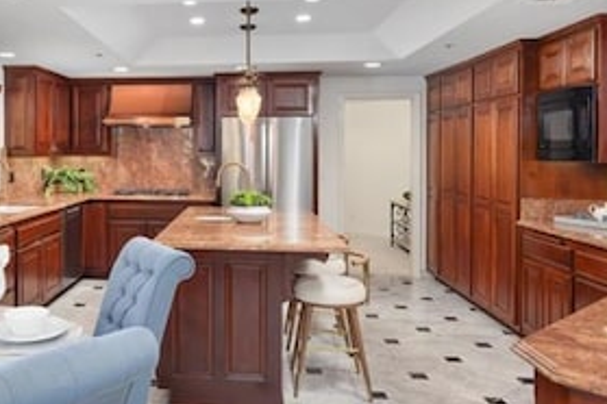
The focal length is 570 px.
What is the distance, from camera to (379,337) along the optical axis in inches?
185

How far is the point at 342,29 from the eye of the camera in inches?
220

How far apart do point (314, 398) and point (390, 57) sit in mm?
3372

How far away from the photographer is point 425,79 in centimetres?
691

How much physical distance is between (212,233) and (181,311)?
0.53 meters

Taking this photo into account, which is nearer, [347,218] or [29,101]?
[29,101]

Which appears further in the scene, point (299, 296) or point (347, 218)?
point (347, 218)

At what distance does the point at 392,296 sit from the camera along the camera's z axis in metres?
6.05

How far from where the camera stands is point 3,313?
2.06 metres

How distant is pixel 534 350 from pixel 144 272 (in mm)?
1270

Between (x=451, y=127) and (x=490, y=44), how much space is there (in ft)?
4.38

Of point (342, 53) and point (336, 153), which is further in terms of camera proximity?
point (336, 153)

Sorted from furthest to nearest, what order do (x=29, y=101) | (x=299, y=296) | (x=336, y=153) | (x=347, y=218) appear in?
(x=347, y=218) → (x=336, y=153) → (x=29, y=101) → (x=299, y=296)

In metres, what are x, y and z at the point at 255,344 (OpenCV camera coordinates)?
(-0.30, 0.79, 3.27)

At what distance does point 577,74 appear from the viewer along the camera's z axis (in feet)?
14.7

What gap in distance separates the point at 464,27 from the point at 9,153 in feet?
13.5

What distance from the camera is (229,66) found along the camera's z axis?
5831 mm

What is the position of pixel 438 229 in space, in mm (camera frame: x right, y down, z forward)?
(1348, 274, 6724)

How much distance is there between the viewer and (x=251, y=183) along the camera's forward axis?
20.5ft

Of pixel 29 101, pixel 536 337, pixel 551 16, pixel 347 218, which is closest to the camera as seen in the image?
pixel 536 337

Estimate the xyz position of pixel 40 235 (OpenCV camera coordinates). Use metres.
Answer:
(-2.29, 0.30, 4.64)

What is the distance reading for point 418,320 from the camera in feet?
17.2

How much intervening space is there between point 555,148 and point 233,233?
2510 millimetres
